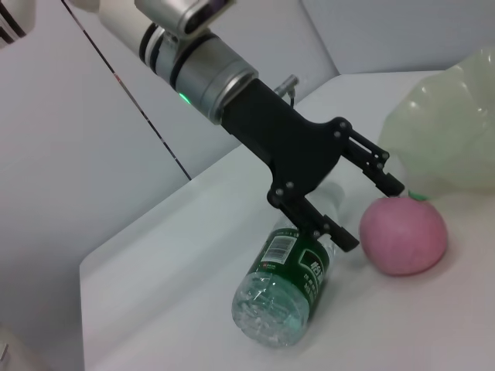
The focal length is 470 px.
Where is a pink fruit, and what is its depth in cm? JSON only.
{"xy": [403, 231], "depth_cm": 34.5}
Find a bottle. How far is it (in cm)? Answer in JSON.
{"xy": [275, 297], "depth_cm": 34.8}
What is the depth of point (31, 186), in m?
0.784
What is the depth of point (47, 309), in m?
0.839
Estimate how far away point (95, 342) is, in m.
0.546
